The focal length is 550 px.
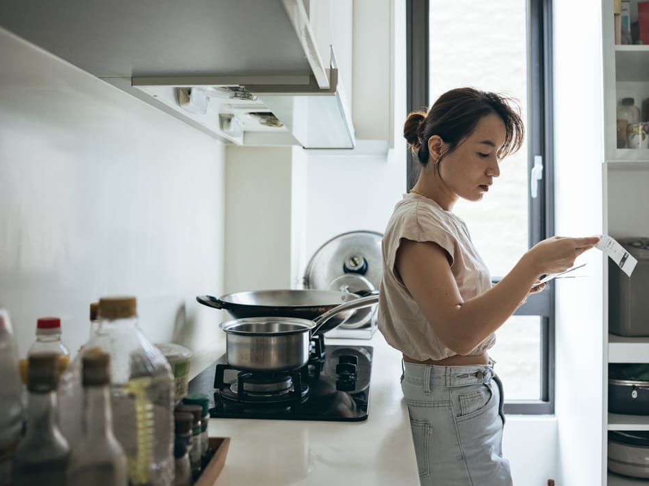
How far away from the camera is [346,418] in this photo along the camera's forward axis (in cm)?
106

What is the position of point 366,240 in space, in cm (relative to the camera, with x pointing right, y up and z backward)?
(16, 1, -214)

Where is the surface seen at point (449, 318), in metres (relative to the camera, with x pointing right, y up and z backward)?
(0.23, -0.14, -1.02)

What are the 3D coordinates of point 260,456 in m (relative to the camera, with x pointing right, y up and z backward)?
(-0.10, -0.34, -0.89)

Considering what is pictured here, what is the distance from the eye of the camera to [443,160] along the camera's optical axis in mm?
1245

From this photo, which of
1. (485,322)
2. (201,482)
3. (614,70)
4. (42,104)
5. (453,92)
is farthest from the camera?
(614,70)

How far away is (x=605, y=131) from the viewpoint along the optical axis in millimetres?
1915

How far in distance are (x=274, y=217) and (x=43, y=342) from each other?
4.60 ft

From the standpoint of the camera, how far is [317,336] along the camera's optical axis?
147cm

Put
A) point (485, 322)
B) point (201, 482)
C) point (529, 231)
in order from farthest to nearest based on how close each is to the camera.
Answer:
point (529, 231) → point (485, 322) → point (201, 482)

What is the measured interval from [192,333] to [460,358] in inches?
31.6

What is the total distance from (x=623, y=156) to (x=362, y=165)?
110 cm

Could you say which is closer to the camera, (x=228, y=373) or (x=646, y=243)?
(x=228, y=373)

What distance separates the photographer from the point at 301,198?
7.60 ft

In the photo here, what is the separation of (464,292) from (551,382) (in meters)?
1.63

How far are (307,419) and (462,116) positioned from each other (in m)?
0.72

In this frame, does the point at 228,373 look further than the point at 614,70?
No

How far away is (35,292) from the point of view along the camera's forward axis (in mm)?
820

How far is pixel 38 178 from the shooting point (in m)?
0.83

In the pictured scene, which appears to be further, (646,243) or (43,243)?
(646,243)

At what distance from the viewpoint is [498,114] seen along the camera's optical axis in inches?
49.1

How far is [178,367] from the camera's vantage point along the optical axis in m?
0.79

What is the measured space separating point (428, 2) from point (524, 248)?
1261 millimetres
